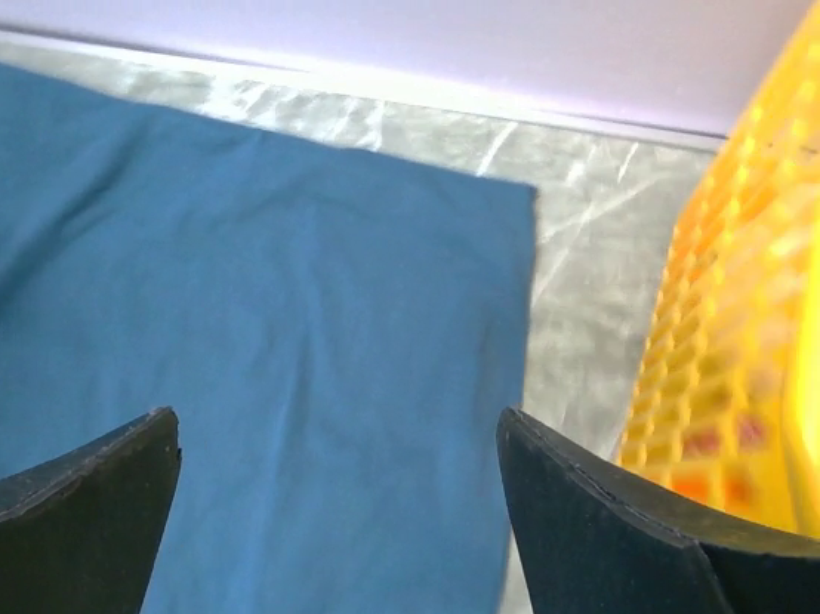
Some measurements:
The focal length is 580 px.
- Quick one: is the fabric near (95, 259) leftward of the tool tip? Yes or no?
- Yes.
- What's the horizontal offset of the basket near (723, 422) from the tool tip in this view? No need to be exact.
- 13 cm to the right.
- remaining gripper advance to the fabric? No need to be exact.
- 22 cm.
